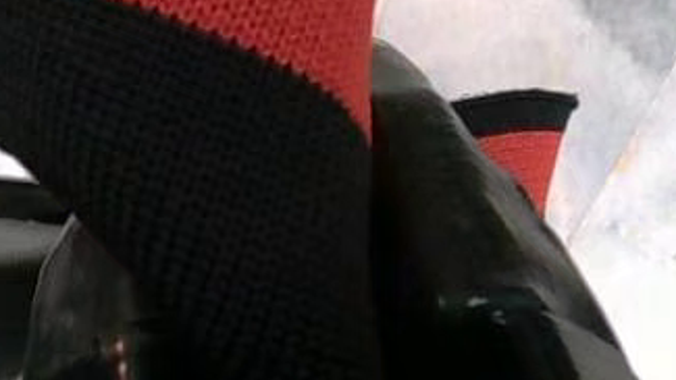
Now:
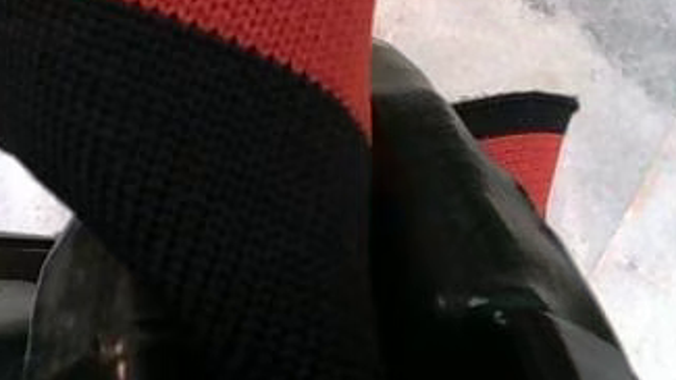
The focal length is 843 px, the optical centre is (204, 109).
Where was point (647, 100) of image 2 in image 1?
[634, 65]
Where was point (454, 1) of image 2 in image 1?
out of view
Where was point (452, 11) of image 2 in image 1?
out of view
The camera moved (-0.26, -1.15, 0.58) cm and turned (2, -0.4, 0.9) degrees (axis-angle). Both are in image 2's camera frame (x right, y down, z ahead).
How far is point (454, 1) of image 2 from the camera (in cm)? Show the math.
Same point in image 1: out of view, so can't triangulate
Depth by eye ≈ 77.2 cm
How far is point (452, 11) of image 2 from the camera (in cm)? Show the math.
Same point in image 1: out of view, so can't triangulate
Depth by eye ≈ 77.1 cm
